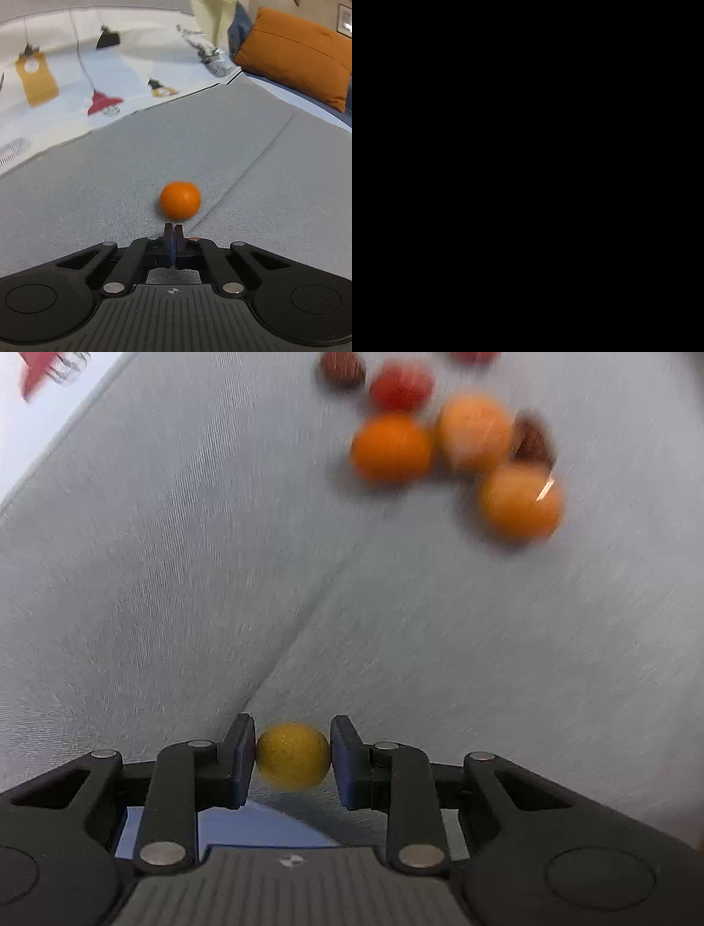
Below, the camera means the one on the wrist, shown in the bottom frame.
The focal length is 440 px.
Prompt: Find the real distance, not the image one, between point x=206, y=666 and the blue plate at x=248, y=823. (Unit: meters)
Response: 0.076 m

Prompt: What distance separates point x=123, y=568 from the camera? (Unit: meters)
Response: 0.204 m

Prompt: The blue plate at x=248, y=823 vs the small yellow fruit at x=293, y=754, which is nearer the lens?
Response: The small yellow fruit

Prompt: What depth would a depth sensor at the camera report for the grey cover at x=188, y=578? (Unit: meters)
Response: 0.202 m

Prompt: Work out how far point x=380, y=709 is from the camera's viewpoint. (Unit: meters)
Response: 0.193 m

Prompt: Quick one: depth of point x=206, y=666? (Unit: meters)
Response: 0.198 m

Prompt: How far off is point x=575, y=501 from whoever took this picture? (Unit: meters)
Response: 0.196 m

